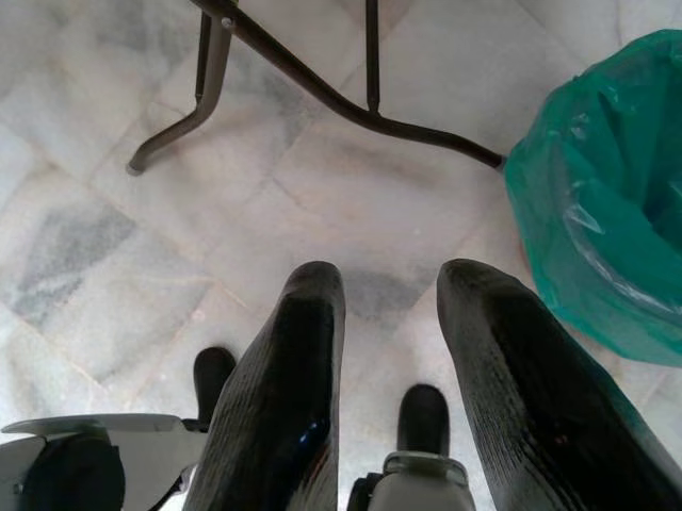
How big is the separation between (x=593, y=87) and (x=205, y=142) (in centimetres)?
59.2

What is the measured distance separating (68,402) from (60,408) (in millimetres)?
17

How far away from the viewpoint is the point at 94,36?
847mm

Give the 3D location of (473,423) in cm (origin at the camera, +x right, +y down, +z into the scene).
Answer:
(2.5, 3.2, 8.1)

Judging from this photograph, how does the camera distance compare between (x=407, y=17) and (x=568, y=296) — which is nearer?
(x=568, y=296)

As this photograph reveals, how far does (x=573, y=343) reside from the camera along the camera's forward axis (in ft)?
0.214

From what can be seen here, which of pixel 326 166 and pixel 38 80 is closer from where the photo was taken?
pixel 326 166

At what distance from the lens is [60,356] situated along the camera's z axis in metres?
0.715

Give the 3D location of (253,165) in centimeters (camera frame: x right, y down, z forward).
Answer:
(-14.7, -14.8, 72.9)

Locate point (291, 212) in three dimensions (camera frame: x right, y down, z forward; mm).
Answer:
(-79, -66, 704)

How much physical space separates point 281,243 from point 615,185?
46.3 centimetres

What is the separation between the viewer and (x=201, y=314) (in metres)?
0.691

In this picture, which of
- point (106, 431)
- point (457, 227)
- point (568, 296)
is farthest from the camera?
point (457, 227)

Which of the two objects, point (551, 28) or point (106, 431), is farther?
point (551, 28)

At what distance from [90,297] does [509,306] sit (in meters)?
0.799

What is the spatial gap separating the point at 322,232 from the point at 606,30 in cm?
57.9

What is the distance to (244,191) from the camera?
72.2 cm

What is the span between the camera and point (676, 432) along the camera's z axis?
0.590 meters

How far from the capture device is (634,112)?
39.6 cm

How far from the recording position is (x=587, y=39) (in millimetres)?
707

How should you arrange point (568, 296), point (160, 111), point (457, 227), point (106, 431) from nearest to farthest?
1. point (106, 431)
2. point (568, 296)
3. point (457, 227)
4. point (160, 111)

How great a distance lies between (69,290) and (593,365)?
840 mm

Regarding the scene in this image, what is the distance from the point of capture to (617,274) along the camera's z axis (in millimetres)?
361
